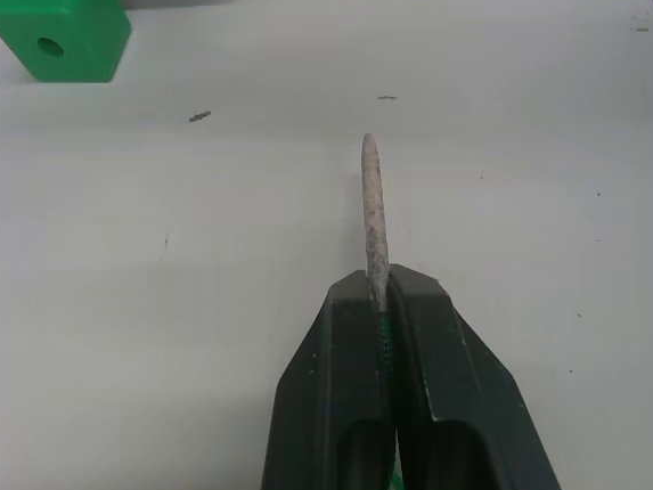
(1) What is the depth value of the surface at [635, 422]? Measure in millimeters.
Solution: That's 95 mm.
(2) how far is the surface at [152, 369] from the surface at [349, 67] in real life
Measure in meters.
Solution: Around 0.111 m, point to point.
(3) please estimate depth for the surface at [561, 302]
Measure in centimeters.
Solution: Depth: 10.8 cm.
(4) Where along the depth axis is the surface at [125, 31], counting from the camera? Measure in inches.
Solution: I'd estimate 6.5 in.
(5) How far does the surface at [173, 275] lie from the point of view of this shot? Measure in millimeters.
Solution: 119 mm or so.
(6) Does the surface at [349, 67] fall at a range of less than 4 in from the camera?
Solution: no
